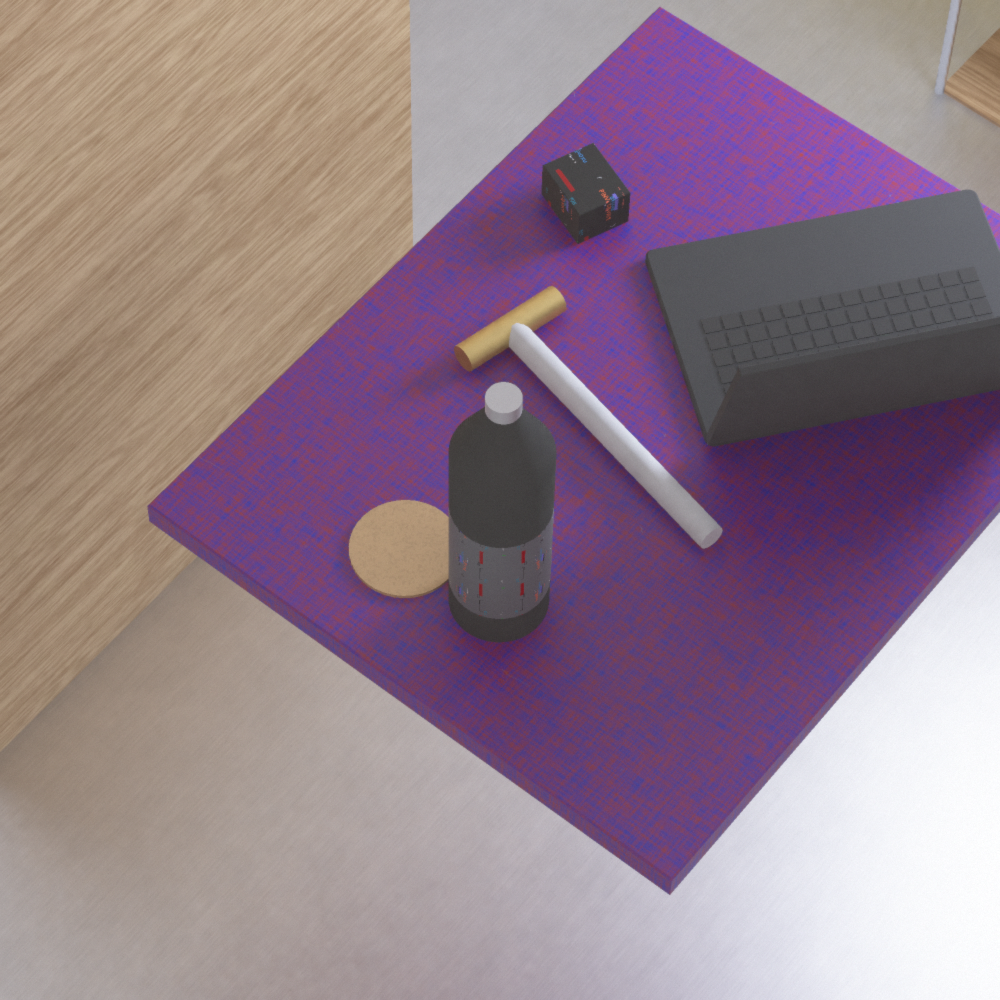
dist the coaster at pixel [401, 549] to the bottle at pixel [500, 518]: 0.23 m
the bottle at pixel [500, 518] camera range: 2.77 m
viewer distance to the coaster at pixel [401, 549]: 2.99 m
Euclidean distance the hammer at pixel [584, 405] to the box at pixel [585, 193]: 0.22 m
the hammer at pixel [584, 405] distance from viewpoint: 3.05 m
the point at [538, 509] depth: 2.78 m
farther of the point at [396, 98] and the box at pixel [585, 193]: the point at [396, 98]
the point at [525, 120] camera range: 4.37 m
